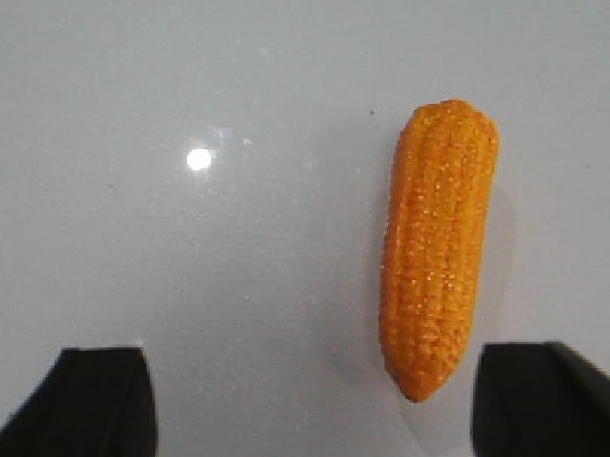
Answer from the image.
<question>What would the corn at column 447, row 149 measure tip to tip, in inches?</question>
<answer>Approximately 5.3 in.</answer>
<question>What's the camera's distance to the corn at column 447, row 149, in inches?</question>
<answer>Approximately 12.7 in.</answer>
<question>how wide is the corn at column 447, row 149, more than 1 in? True or false?</question>
<answer>True.</answer>
